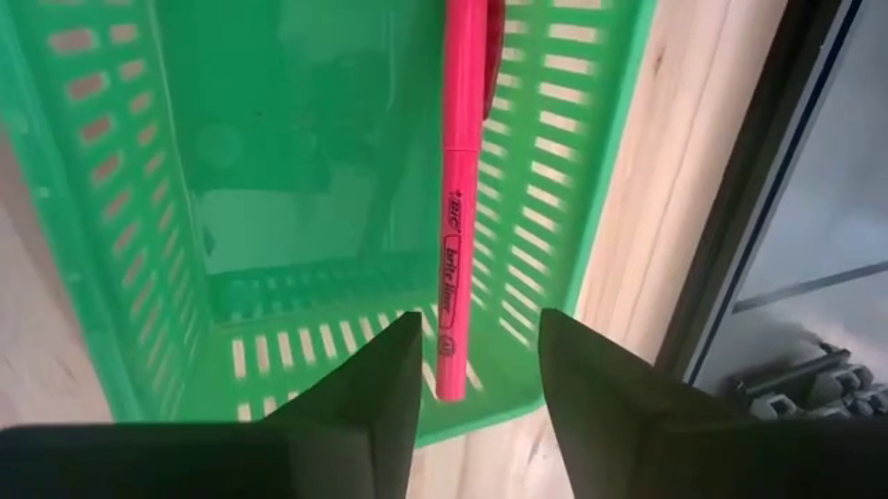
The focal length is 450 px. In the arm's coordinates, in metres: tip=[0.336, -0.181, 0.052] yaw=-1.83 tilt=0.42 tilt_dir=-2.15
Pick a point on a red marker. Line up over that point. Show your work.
Red marker: at (458, 182)
Spot straight below the gripper: (446, 285)
Gap right in the image ~ 0.006 m
Gap up in the image ~ 0.028 m
Image right, in the arm's axes = (cos(yaw), sin(yaw)) = (cos(-1.83), sin(-1.83)) = (-0.256, -0.967)
Image up, in the arm's axes = (-sin(yaw), cos(yaw)) = (0.967, -0.256)
Move = gap right * image right + gap up * image up = 0.006 * (-0.256, -0.967) + 0.028 * (0.967, -0.256) = (0.026, -0.013) m
New position = tip + move = (0.336, -0.181) + (0.026, -0.013) = (0.362, -0.194) m
Distance to move = sqrt(0.026**2 + (-0.013)**2) = 0.029 m
Lined up already (within 0.02 m)? 0.029 >= 0.02, so no
